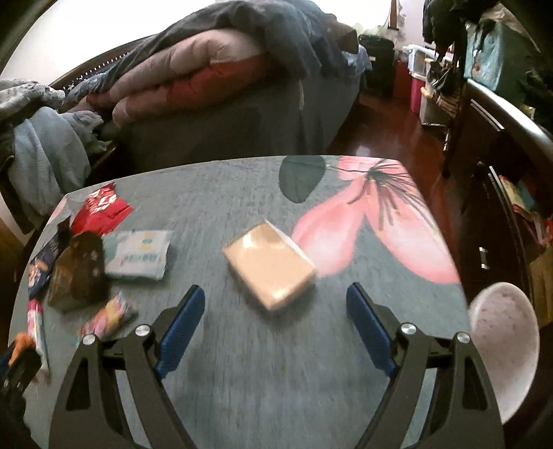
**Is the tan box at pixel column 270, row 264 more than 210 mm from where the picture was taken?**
no

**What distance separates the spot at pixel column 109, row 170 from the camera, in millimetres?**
543 mm

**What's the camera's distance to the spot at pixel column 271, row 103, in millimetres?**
356 mm

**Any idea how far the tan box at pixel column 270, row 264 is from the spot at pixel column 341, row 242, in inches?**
2.3 in

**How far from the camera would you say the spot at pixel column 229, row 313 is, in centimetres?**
12.1 cm

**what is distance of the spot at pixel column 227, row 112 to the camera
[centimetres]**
35.3 cm

